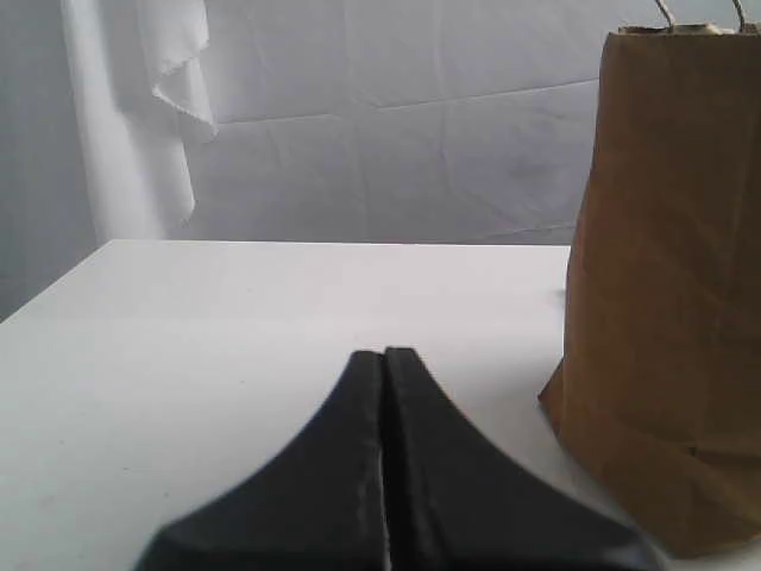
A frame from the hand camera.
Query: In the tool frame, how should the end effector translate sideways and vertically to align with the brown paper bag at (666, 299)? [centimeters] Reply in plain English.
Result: The alignment correction needed for the brown paper bag at (666, 299) in the gripper's frame is 13.3 centimeters right and 4.3 centimeters down.
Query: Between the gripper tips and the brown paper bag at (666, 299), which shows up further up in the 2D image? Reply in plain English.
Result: In the 2D image, the brown paper bag at (666, 299) appears further up.
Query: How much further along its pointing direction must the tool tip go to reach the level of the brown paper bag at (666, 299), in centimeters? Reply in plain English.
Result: The fingertips would draw level with the brown paper bag at (666, 299) after a forward move of 15.1 centimeters.
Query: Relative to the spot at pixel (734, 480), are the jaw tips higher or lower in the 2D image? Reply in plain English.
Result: The jaw tips are higher in the 2D image.
